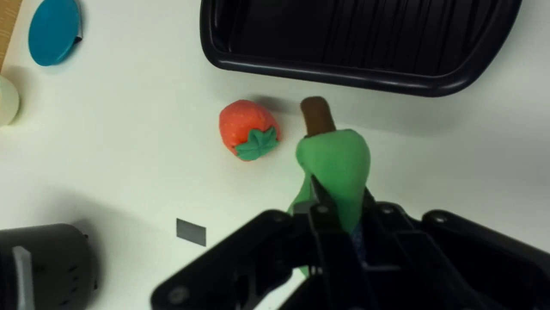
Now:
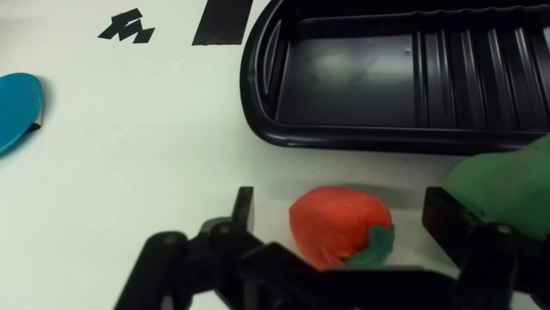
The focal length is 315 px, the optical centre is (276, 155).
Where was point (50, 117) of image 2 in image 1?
[87, 31]
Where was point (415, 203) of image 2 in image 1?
[304, 115]
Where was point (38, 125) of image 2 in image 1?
[80, 38]
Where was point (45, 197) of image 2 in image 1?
[91, 91]
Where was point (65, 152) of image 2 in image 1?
[99, 60]
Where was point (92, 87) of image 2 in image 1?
[110, 7]
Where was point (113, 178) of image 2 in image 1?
[128, 82]
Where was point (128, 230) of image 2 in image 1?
[139, 117]
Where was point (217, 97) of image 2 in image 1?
[192, 22]
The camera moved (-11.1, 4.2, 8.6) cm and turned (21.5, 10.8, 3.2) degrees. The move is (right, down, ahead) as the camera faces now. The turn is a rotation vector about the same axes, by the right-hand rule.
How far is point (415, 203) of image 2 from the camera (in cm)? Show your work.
In image 1: (304, 115)
Lens distortion: small
Corrected for the turn = (304, 115) rotated by (-21.5, -10.8, -3.2) degrees = (245, 236)
Parallax in x = 245 - 415 = -170 px
Pixels from centre = 245 - 276 = -31 px
Depth = (focal length × move right - pixels from centre × move ahead) / parallax = (315 × (-11.1) - (-31) × 8.6) / (-170) = (-3496.5 - (-266.6)) / (-170) = -3229.9 / (-170) = 19.0 cm
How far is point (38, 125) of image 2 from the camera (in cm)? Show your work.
In image 1: (80, 38)
Lens distortion: small
Corrected for the turn = (80, 38) rotated by (-21.5, -10.8, -3.2) degrees = (-2, 167)
Parallax in y = 167 - 125 = 42 px
Pixels from centre = 167 - 155 = 12 px
Depth = (focal length × move down - pixels from centre × move ahead) / parallax = (315 × 4.2 - 12 × 8.6) / 42 = (1323 - 103.2) / 42 = 1219.8 / 42 = 29.0 cm
